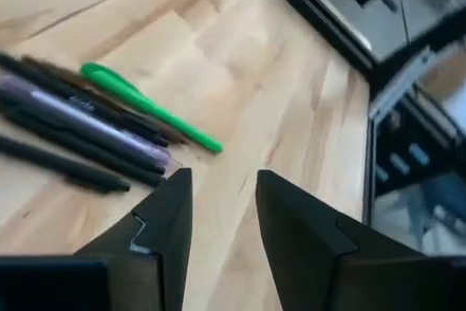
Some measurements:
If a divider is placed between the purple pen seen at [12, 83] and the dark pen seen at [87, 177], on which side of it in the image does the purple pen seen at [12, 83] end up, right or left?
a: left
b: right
a
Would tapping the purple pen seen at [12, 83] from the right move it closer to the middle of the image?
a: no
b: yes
a
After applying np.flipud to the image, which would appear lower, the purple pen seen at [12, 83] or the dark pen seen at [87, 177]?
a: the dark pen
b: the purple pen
b
